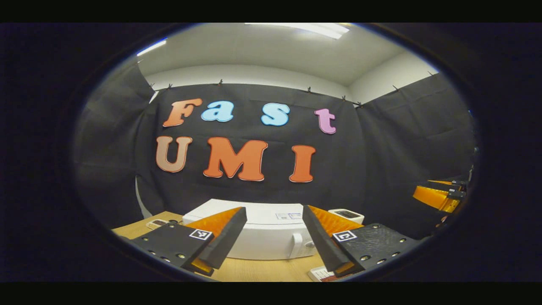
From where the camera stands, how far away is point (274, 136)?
884mm

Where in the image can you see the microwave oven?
(271, 237)

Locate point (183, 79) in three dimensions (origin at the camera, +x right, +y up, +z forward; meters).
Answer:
(-1.147, 1.136, 1.210)

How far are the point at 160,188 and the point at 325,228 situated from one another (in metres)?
1.11

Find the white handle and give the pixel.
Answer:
[297, 245]

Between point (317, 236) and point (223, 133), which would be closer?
point (317, 236)

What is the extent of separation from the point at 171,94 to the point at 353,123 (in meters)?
1.63

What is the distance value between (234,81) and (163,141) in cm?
114.0

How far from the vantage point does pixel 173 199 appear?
2.430 ft

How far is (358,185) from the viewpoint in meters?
0.91

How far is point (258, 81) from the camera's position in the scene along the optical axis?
1.42 m

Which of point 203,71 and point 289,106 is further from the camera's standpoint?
point 203,71

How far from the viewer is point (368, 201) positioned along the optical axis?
82.9cm

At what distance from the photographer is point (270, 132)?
884 mm

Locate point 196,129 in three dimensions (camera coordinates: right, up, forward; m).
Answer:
(-0.530, 0.209, 0.827)

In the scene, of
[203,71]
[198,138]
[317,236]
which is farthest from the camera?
[203,71]

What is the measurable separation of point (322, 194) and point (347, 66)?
198.5cm

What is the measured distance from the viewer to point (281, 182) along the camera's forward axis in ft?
2.77

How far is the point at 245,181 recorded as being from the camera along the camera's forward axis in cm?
82.1
